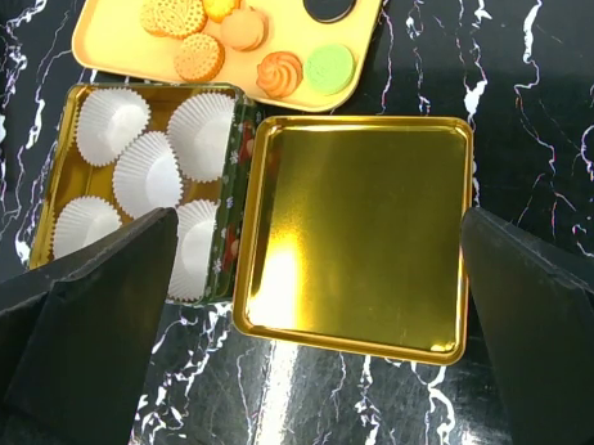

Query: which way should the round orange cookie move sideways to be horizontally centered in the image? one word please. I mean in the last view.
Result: right
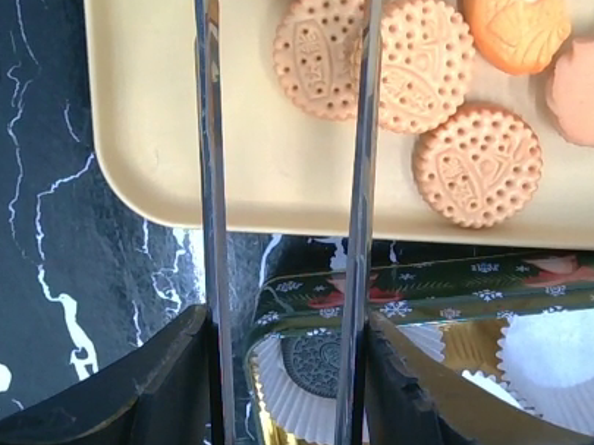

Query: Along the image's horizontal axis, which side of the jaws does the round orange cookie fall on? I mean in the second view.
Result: right
